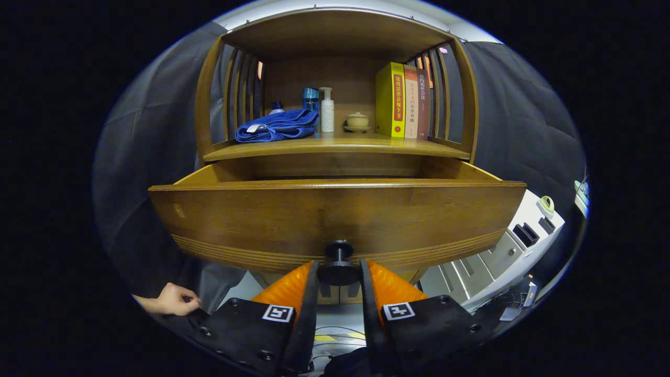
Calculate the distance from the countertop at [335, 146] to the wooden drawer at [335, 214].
I'd say 6.3 inches.
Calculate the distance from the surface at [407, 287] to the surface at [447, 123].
I'd say 17.1 inches.
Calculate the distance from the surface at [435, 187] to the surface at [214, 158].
I'd say 14.0 inches.
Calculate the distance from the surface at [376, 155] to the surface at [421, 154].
I'd say 5.9 inches.
